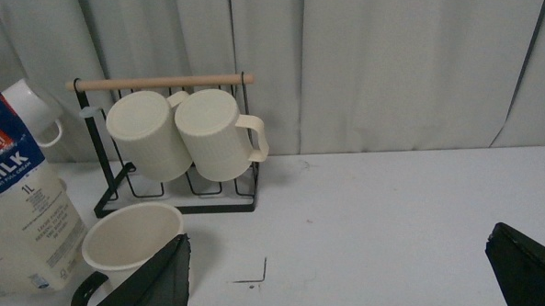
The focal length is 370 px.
- Going 4 in along the direction the fingers point: short of the black C-shaped handle still? Answer in JSON.
- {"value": true}
- Give the horizontal offset in the image from the fingertips to the cup near column 211, row 124. Answer in inches. Answer in JSON. Use signs: + is right.
- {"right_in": -4.0}
- how much up/down does the arm need to go, in the gripper frame, to face the black C-shaped handle straight on
Answer in inches. Answer in JSON. Count down as positive.
- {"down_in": 7.4}
- Could you tell me how far to the left or right the black C-shaped handle is from the fingers? Answer in inches. Answer in JSON. Use signs: + is right.
- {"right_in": -7.3}
- How far does the arm still need to advance before the fingertips are even with the cup near column 211, row 124? Answer in inches. Answer in JSON.
- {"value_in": 11.7}
